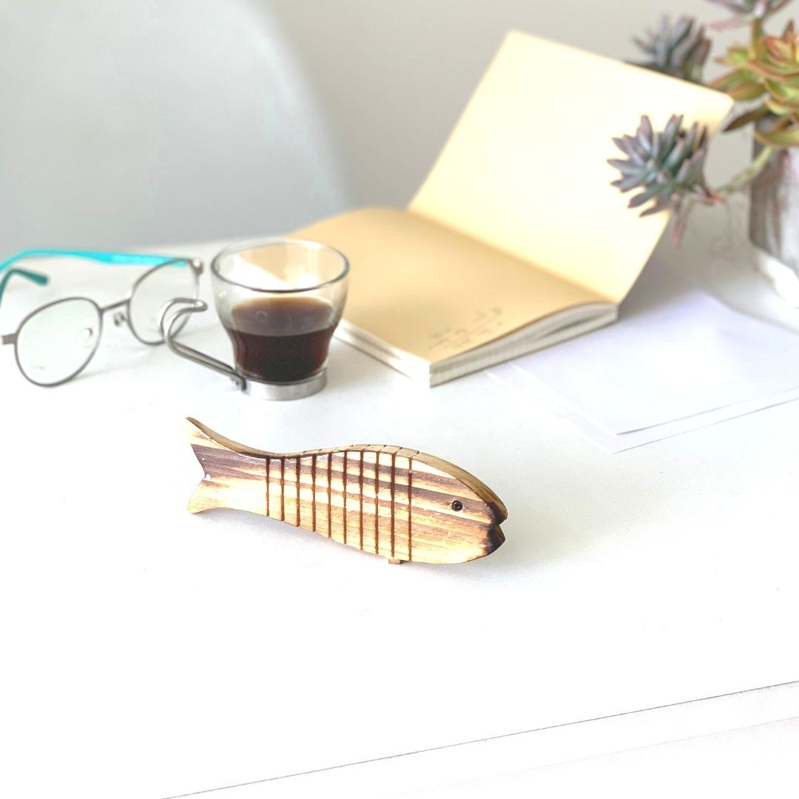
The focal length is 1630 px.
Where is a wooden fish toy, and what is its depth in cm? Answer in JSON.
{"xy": [356, 498], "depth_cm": 66.3}
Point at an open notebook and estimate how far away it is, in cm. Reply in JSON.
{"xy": [512, 218], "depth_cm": 91.3}
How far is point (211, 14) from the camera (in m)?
1.140
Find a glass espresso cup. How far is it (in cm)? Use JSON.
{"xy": [272, 314], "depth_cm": 76.5}
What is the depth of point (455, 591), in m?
0.656
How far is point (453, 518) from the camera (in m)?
0.651
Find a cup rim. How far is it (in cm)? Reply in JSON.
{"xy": [267, 243], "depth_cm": 84.3}
